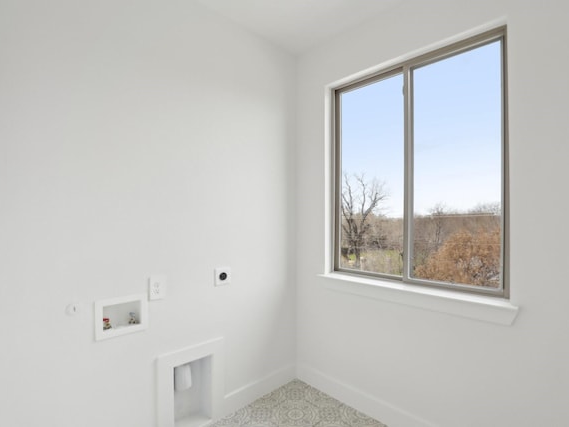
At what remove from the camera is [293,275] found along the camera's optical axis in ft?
8.22

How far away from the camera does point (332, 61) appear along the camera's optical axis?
88.9 inches

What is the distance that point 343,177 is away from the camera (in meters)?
2.36

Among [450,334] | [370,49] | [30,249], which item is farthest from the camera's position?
[370,49]

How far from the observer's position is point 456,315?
1.63 meters

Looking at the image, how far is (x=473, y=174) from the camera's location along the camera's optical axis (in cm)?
171

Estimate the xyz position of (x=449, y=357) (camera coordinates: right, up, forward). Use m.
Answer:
(0.86, -0.75, 1.67)

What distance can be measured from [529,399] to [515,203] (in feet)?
2.86

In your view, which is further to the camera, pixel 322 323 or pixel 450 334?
pixel 322 323

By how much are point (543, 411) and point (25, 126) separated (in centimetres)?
251

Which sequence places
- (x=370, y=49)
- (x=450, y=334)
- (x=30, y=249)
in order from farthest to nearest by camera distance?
(x=370, y=49), (x=450, y=334), (x=30, y=249)

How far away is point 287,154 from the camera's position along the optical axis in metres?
2.45

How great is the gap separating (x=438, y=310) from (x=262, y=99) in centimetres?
172

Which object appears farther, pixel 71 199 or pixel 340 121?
pixel 340 121

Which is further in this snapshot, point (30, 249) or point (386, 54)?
point (386, 54)

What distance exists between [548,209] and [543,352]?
2.03ft

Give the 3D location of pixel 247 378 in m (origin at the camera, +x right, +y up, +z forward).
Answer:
(-0.24, -1.10, 2.19)

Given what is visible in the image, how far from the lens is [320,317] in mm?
2337

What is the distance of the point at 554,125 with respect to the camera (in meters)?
1.36

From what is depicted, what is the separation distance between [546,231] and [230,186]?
5.45 feet

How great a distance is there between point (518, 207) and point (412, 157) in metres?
0.66

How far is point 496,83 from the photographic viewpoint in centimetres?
163

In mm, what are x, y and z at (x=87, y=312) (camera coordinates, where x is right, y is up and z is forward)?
(-906, -456, 1540)
